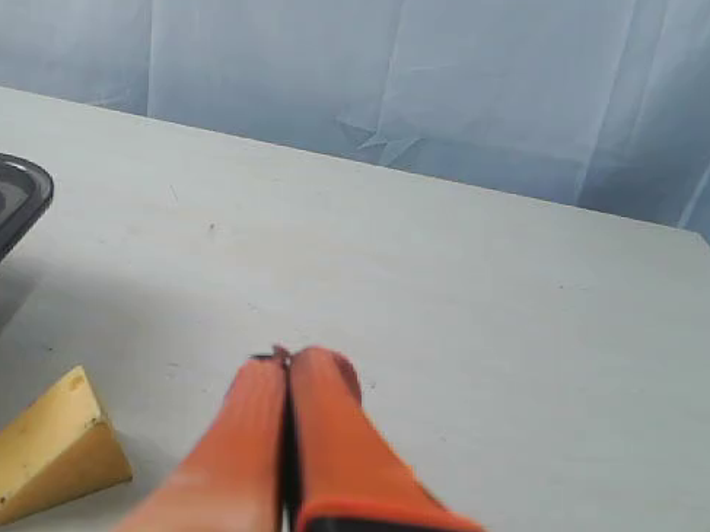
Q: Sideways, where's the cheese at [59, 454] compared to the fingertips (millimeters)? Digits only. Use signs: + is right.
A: -94
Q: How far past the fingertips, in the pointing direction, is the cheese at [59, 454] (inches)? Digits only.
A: 5.7
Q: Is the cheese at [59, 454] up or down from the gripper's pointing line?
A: down
